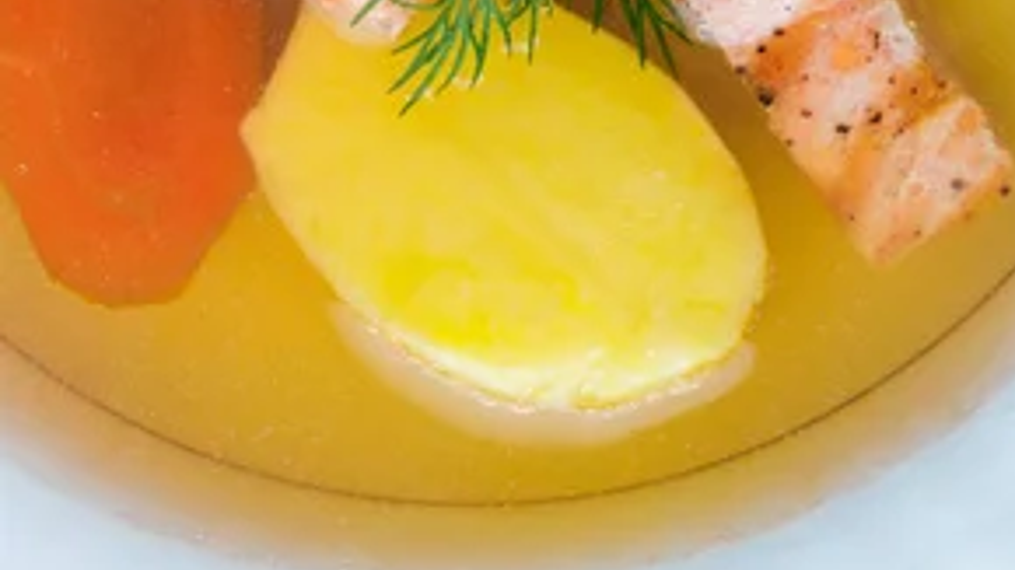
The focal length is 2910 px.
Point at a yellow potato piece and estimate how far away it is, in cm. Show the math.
Position in the image: (519, 215)
Edge pixels: (250, 120), (757, 298)
Size in pixels = √((757 − 250)² + (298 − 120)²) = 537 px
Physical size ≈ 5.6 cm
Distance from the camera = focal length × physical size / size in pixels = 2910 × 5.6 / 537 = 30.3 cm
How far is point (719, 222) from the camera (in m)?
0.31
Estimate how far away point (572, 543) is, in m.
0.32
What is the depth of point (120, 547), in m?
0.31
